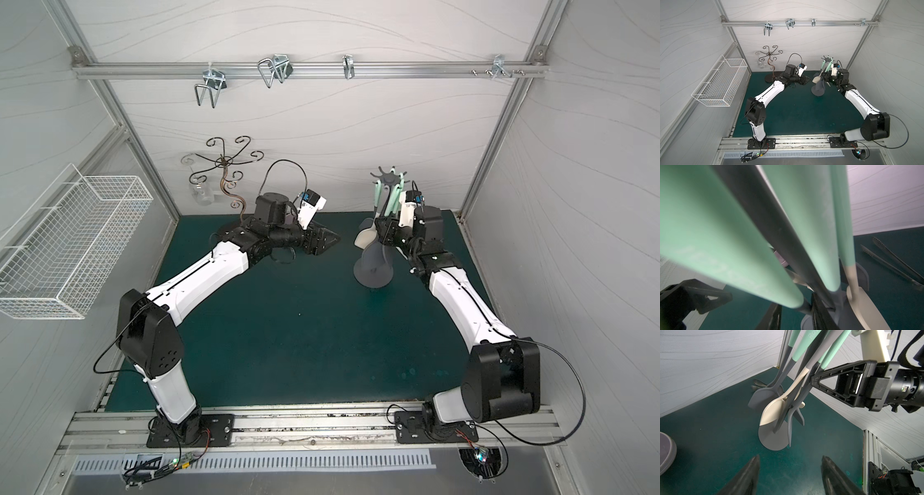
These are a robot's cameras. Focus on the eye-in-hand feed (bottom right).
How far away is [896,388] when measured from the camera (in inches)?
5.73

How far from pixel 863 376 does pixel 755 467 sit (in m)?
0.187

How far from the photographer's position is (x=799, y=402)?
213 mm

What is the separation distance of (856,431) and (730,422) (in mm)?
656

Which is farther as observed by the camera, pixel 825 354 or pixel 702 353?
pixel 702 353

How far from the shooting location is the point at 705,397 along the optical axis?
1.195 ft

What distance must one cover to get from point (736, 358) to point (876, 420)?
785 millimetres

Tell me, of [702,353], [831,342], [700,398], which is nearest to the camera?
[831,342]

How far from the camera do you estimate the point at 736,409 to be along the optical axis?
0.385 metres

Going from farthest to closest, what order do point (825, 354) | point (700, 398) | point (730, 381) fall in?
point (730, 381), point (700, 398), point (825, 354)

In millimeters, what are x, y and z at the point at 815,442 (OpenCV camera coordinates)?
(108, 128, 430)

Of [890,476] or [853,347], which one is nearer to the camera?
[890,476]

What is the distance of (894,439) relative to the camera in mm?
553

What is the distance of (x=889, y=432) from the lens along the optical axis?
0.546 m

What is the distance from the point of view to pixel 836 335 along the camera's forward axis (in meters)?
0.120

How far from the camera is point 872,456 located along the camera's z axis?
1.629 ft

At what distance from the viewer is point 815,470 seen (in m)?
0.363

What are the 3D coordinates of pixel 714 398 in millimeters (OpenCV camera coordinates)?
(-320, -56, 376)

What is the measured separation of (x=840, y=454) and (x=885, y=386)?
1.269 ft

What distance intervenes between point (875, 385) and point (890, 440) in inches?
25.98

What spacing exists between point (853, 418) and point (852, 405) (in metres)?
0.536

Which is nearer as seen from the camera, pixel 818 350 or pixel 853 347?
pixel 818 350

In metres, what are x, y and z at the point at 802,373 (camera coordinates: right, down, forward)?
(0.018, -0.065, 0.162)
